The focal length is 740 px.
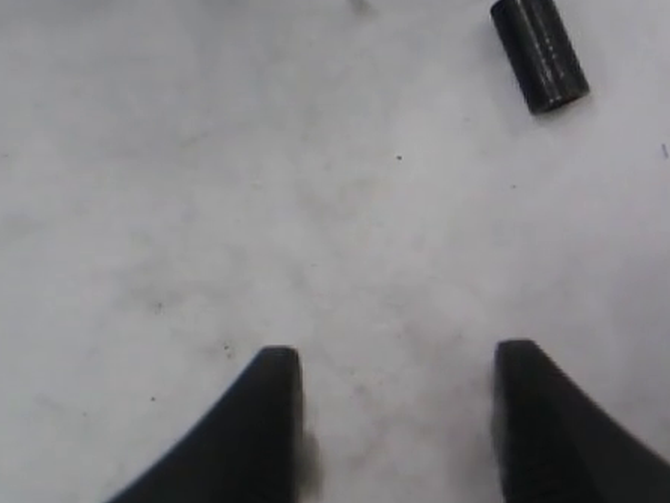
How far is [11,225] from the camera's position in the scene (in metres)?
0.243

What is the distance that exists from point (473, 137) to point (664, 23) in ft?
0.210

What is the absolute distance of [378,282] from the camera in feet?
0.725

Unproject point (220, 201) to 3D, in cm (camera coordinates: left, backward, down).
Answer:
(3.5, -23.0, -1.6)

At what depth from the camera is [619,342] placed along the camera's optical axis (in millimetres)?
208

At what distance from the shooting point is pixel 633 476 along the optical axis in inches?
3.08

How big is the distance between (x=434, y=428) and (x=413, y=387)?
0.51 inches

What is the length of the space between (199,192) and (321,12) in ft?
0.219

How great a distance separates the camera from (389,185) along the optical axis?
220 mm

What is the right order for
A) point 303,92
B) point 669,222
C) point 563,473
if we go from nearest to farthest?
1. point 563,473
2. point 669,222
3. point 303,92

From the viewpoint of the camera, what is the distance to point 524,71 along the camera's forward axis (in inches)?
7.91

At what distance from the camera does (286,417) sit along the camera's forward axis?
0.352 feet

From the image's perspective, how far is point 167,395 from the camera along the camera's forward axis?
234mm

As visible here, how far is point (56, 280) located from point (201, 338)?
0.163ft

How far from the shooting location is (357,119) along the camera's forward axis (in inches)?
8.72

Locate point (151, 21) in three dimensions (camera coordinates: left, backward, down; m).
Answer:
(0.057, -0.234, -0.072)

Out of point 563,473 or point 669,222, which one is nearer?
point 563,473

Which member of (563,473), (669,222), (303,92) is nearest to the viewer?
(563,473)

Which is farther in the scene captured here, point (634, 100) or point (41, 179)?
point (41, 179)

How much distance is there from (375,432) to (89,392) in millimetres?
89

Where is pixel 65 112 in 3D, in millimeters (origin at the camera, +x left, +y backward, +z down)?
(85, -239, -44)

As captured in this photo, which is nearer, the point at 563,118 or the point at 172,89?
the point at 563,118

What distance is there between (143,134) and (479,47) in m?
0.107
